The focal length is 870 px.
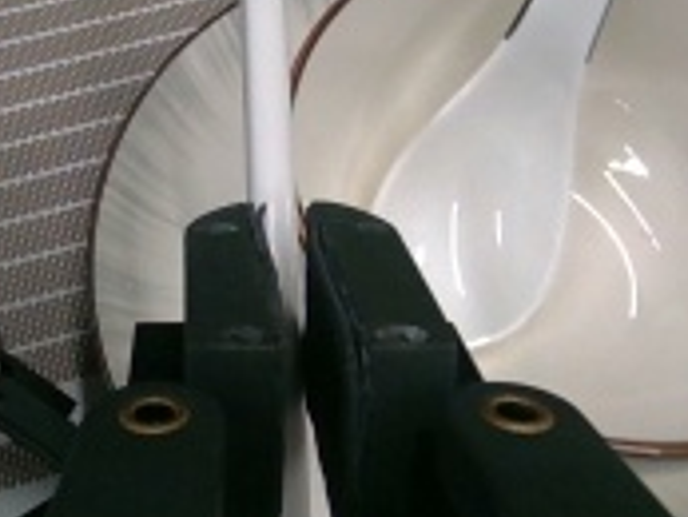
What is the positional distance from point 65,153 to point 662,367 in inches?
6.42

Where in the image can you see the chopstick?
[260,5]

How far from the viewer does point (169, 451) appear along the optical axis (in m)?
0.065

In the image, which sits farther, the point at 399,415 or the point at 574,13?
the point at 574,13

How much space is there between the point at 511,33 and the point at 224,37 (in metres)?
0.076

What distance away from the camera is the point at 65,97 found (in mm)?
250

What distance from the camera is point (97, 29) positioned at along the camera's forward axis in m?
0.261

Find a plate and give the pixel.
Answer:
(169,228)

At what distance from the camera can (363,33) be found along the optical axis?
18.8 centimetres

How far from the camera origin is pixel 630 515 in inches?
2.46

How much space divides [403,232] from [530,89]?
4.2cm

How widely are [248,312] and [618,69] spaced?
0.153 m

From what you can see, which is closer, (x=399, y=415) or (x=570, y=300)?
(x=399, y=415)

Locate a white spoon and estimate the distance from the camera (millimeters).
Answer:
(522, 125), 198 millimeters

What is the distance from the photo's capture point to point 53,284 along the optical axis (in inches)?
8.82

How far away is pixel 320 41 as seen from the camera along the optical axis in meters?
0.174

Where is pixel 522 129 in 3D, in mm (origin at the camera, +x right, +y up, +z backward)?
(39, 29, -199)

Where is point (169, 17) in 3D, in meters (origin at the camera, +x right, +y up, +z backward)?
(-0.055, 0.076, -0.265)

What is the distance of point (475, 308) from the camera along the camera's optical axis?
20.2 centimetres

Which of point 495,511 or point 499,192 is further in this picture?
point 499,192
